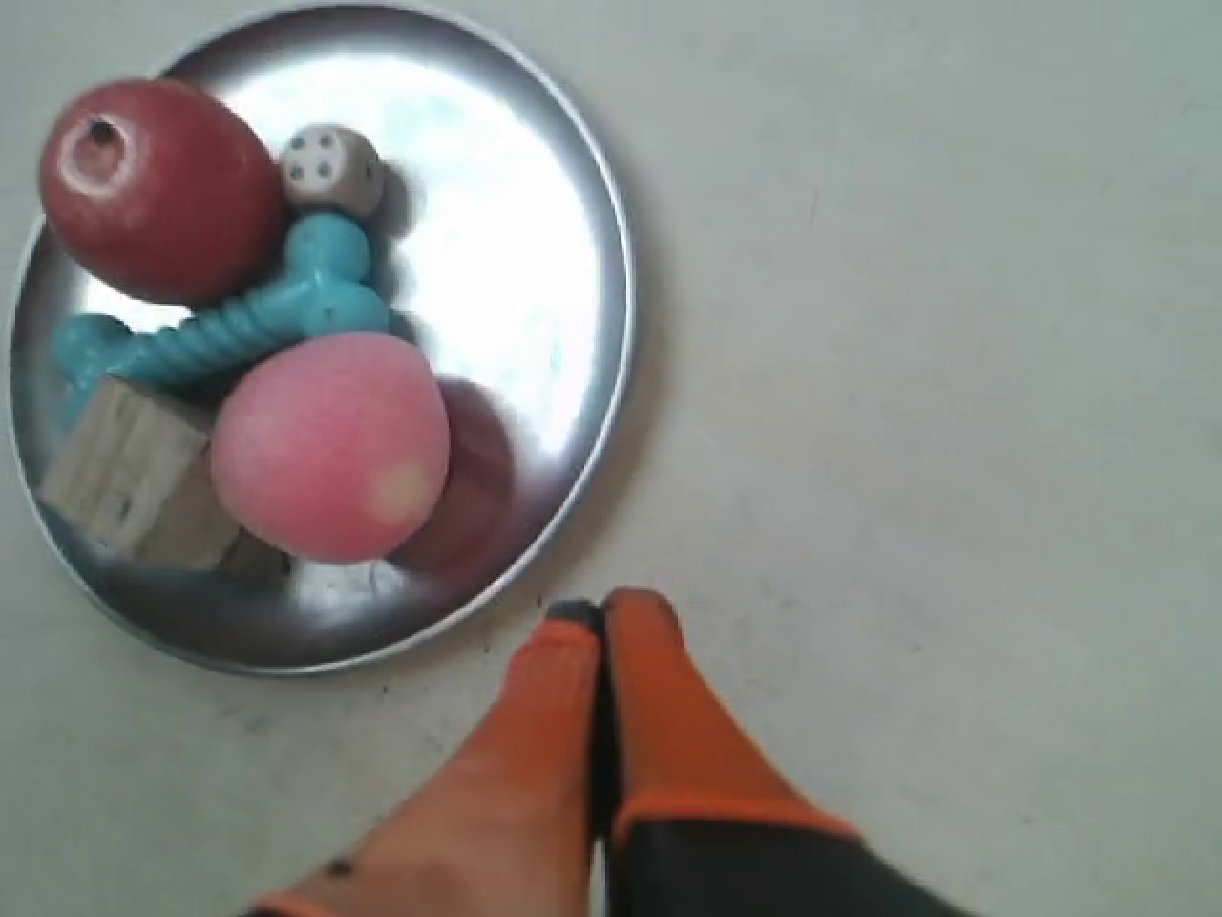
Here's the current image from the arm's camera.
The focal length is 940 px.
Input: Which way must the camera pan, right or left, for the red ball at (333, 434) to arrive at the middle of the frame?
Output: left
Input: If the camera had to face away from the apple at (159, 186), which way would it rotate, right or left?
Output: right
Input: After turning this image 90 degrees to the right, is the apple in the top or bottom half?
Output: top
